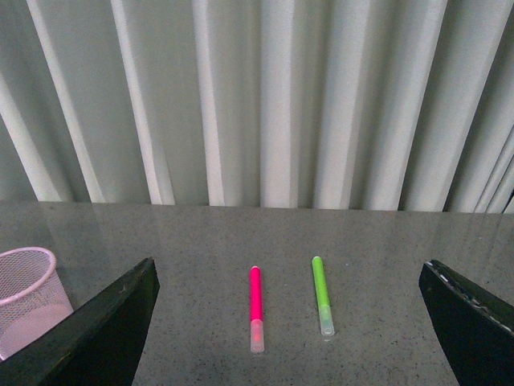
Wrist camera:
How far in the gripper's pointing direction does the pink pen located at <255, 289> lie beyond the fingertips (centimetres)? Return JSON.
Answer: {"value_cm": 24.1}
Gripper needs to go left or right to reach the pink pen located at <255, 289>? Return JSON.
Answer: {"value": "left"}
